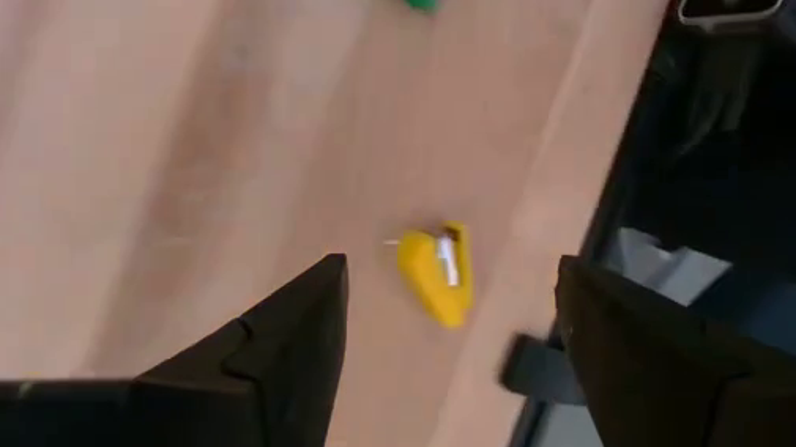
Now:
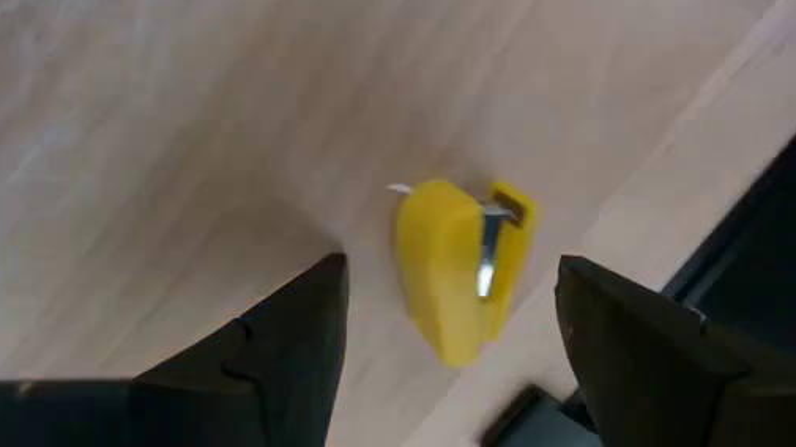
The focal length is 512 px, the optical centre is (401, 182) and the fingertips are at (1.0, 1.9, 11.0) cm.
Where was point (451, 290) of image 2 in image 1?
[434, 287]
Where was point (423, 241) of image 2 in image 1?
[409, 264]
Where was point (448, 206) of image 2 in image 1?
[418, 243]
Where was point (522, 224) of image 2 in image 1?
[459, 238]
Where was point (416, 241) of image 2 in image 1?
[405, 265]
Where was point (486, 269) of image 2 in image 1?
[451, 270]
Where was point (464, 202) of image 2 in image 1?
[426, 239]
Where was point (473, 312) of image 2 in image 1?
[451, 295]
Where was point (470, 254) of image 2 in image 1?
[437, 264]
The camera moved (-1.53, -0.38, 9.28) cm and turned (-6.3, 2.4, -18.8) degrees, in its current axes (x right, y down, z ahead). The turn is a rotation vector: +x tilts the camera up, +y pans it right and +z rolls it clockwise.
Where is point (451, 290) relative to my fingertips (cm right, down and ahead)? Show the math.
Match in image 1: (434, 287)
Lens distortion: small
With the camera's turn undone = (434, 287) rotated by (6.3, -2.4, 18.8) degrees = (387, 232)
Disparity in x = 387 - 451 = -64 px
Pixels from centre = 387 - 401 = -14 px
Depth = (focal length * move right - pixels from centre * move ahead) / disparity = (512 * (-1.53) - (-14) * 9.28) / (-64) = (-783.36 - (-129.92)) / (-64) = -653.44 / (-64) = 10.2 cm
Right of the camera = (x - centre x) * depth / focal length = (451 - 401) * 10.2 / 512 = 1.0 cm
Down from the camera = (y - centre y) * depth / focal length = (290 - 182) * 10.2 / 512 = 2.2 cm
Offset = (right, down, depth) - fingertips = (1.0, 2.2, 10.2) - (1.0, 1.9, 11.0) = (0.0, 0.3, -0.8) cm
Between the fingers? yes
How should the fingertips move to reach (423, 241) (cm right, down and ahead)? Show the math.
Match in image 1: (409, 264)
Lens distortion: small
With the camera's turn undone = (409, 264) rotated by (6.3, -2.4, 18.8) degrees = (370, 203)
Disparity in x = 370 - 423 = -53 px
Pixels from centre = 370 - 401 = -31 px
Depth = (focal length * move right - pixels from centre * move ahead) / disparity = (512 * (-1.53) - (-31) * 9.28) / (-53) = (-783.36 - (-287.68)) / (-53) = -495.68 / (-53) = 9.4 cm
Right of the camera = (x - centre x) * depth / focal length = (423 - 401) * 9.4 / 512 = 0.4 cm
Down from the camera = (y - centre y) * depth / focal length = (241 - 182) * 9.4 / 512 = 1.1 cm
Offset = (right, down, depth) - fingertips = (0.4, 1.1, 9.4) - (1.0, 1.9, 11.0) = (-0.6, -0.8, -1.6) cm
Between the fingers? maybe
